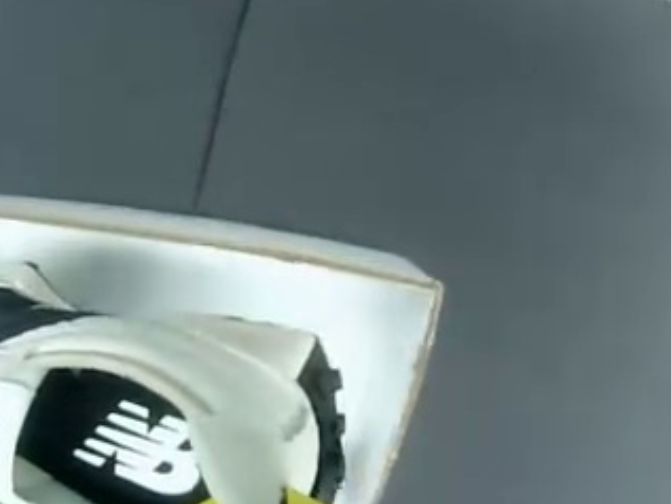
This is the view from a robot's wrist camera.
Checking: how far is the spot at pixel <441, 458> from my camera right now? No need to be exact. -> Approximately 15 inches.
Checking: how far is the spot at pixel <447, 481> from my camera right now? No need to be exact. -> Approximately 15 inches.
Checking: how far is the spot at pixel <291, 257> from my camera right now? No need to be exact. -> Approximately 10 inches.
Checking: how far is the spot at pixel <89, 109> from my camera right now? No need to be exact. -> Approximately 13 inches.
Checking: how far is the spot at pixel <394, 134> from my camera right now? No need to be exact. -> Approximately 13 inches.
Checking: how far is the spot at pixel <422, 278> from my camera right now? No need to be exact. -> Approximately 11 inches.
